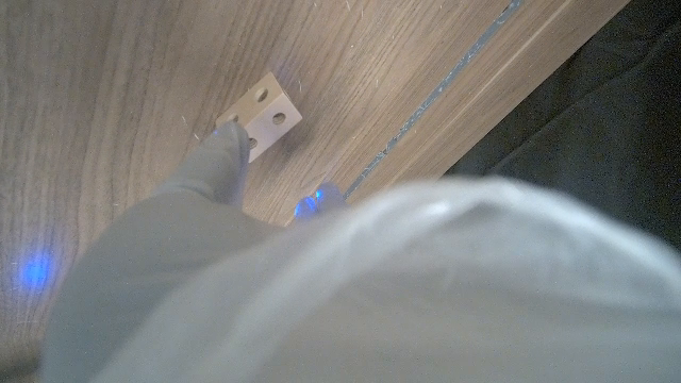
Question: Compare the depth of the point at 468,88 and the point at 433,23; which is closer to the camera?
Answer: The point at 433,23 is closer to the camera.

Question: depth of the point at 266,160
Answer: I'd say 25 cm.

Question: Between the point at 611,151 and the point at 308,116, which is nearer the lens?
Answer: The point at 308,116 is closest.

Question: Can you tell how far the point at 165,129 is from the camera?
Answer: It's about 18 cm away.

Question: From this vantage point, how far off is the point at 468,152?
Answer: Close to 52 cm.

